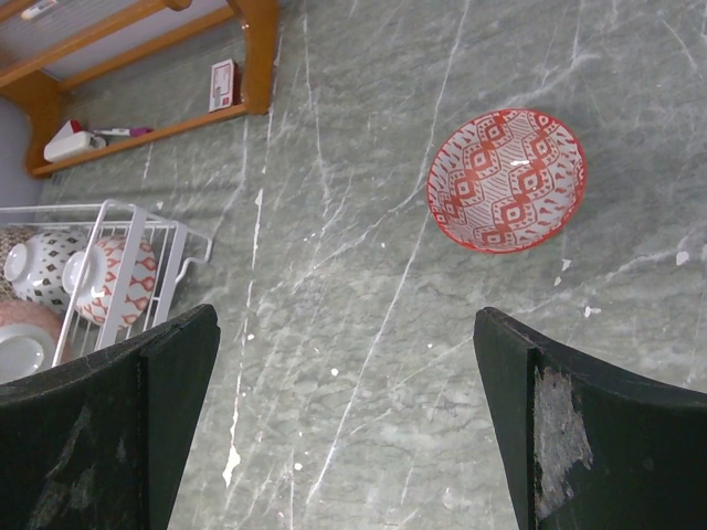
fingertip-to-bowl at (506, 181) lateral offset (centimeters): right: 12.8
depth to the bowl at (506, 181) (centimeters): 37.6
